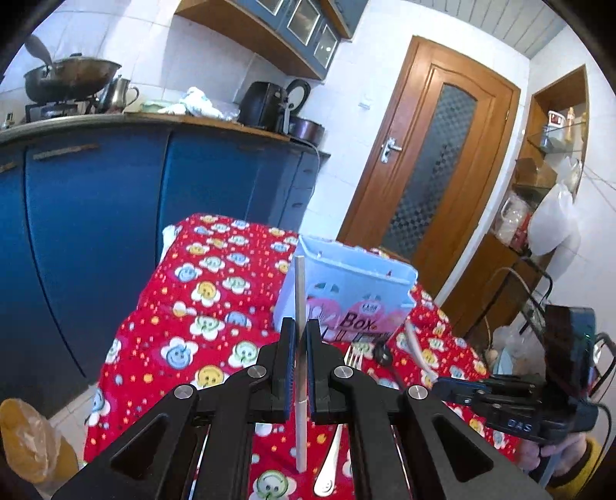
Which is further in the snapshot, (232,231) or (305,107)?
(305,107)

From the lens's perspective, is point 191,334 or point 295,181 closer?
point 191,334

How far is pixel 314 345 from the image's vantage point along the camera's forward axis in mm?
94

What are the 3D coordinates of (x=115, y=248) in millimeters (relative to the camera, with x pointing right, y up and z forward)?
(-480, 38, 470)

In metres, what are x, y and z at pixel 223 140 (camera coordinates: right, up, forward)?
(-0.250, 0.387, 0.652)

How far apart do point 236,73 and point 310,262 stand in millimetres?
1378

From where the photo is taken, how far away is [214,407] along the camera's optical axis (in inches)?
2.49

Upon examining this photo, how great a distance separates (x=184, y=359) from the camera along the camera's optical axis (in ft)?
0.679

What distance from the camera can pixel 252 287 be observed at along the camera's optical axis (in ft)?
1.141

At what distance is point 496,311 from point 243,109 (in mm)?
1562

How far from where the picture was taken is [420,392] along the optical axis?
0.206 feet

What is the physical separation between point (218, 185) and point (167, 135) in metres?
0.301

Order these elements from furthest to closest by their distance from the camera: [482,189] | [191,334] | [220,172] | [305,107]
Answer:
[305,107] > [482,189] > [220,172] > [191,334]

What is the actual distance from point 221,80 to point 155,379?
139.1cm

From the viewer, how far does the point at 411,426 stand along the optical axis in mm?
54

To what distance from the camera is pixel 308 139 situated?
1337mm

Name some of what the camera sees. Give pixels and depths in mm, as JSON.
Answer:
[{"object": "light blue holder", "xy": [348, 284], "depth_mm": 265}]

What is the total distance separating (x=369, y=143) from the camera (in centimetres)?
139.6
